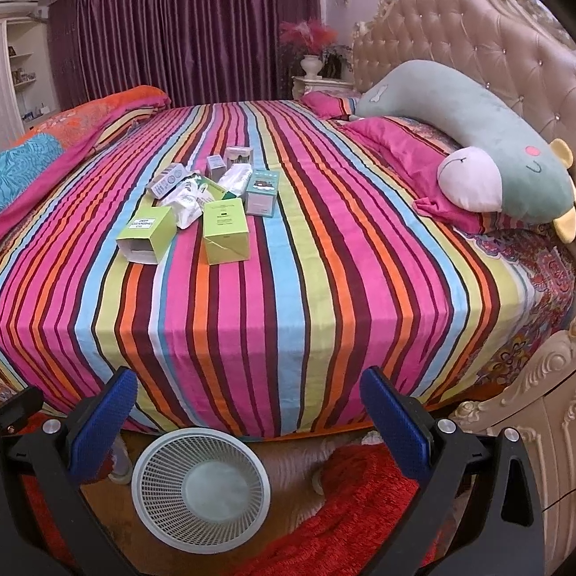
Quick check: is the teal box @ 263,187 narrow enough for fingers that open to 1.4 inches?
no
To reach the basket @ 199,484 in this image, which way should the teal box @ 263,187 go vertically?
down
With the gripper camera fixed, should the basket @ 199,484 be shifted right or left to centre it horizontally?
right
